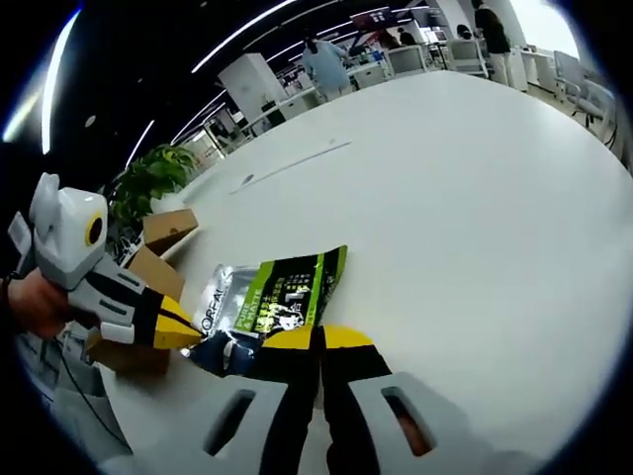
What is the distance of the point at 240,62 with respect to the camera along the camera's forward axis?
11.837ft

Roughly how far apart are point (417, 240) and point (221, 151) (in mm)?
6345

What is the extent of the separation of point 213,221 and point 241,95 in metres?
5.563

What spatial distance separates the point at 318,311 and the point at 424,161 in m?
0.190

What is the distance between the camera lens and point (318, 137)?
1.398 ft

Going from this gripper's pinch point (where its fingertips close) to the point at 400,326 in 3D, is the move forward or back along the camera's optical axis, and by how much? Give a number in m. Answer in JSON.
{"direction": "back", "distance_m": 0.020}

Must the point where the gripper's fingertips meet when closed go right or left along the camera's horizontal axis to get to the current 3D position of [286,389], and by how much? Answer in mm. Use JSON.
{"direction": "left", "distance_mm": 22}

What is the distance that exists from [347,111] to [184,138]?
6600 mm

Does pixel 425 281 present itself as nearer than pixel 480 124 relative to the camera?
Yes

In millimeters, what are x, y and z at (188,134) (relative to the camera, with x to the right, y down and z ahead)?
(-3935, -3046, 4938)

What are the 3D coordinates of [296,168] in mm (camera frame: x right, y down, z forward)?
(-37, -114, 350)

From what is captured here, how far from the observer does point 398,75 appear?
157.1 centimetres

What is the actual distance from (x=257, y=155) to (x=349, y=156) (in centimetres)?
40.0

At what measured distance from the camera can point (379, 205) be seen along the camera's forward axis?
0.617 ft

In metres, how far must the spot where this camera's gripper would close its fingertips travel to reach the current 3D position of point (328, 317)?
0.008

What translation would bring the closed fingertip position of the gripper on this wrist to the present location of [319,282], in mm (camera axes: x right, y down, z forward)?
(-9, -20, 23)

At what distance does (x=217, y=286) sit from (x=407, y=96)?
0.555 meters

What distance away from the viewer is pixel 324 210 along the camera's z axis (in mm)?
223

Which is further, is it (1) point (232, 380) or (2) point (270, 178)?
(2) point (270, 178)

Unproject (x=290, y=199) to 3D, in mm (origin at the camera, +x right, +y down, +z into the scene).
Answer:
(-37, -47, 280)

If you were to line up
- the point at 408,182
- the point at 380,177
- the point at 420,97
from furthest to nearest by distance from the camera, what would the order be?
1. the point at 420,97
2. the point at 380,177
3. the point at 408,182

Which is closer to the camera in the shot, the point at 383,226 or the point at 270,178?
the point at 383,226

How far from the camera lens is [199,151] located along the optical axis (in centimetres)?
522.1

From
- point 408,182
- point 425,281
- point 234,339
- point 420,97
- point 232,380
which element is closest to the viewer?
point 232,380

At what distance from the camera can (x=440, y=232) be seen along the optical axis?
0.136 metres

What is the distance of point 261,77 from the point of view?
12.924ft

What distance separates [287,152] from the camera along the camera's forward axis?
453 millimetres
